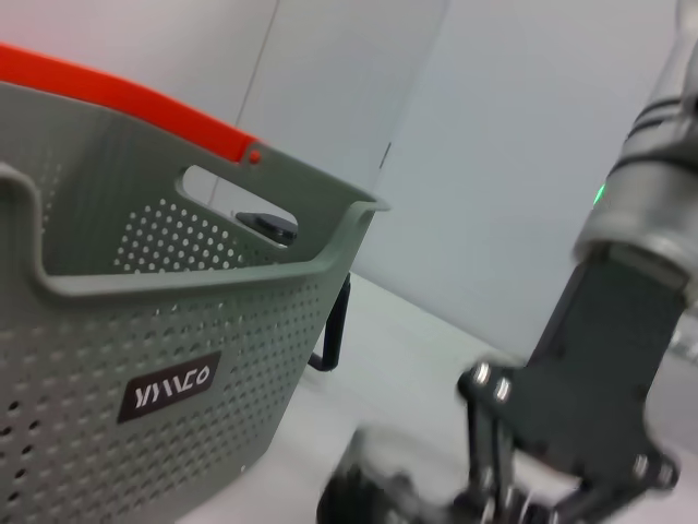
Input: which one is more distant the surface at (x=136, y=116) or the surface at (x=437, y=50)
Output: The surface at (x=437, y=50)
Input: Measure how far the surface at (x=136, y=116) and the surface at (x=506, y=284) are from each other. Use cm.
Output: 58.4 cm
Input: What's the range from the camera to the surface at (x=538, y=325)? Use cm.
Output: 91.0 cm
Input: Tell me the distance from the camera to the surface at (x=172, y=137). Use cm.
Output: 50.8 cm
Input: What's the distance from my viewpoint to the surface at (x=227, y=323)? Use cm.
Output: 30.7 cm
